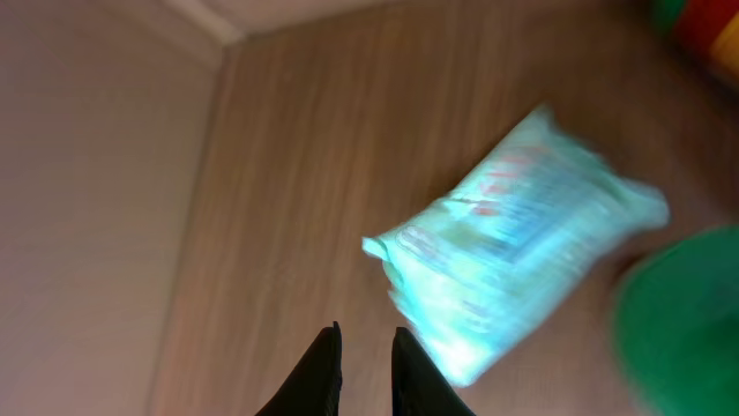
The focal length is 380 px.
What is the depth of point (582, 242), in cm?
18.2
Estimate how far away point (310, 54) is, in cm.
31.5
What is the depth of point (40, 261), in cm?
26.3
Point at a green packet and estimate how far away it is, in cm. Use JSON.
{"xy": [489, 258], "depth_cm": 19.5}
